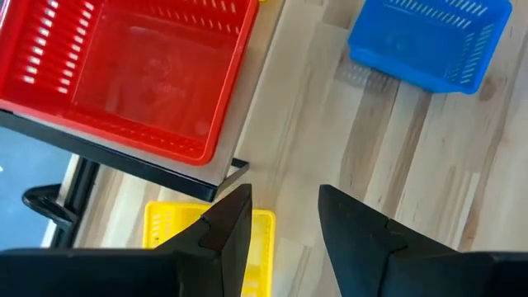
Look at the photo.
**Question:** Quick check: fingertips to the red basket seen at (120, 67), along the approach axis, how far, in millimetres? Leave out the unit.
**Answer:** 138

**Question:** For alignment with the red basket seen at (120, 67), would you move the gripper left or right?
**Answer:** left

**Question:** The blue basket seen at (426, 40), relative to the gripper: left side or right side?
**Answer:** right

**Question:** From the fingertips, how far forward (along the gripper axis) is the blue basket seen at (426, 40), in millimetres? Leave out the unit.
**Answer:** 293

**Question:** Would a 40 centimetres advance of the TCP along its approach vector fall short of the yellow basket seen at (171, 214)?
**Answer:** No.

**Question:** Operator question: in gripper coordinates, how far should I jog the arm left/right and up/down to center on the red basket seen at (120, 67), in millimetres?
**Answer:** left 134, then up 46

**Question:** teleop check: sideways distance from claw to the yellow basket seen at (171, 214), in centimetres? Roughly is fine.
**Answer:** left 14

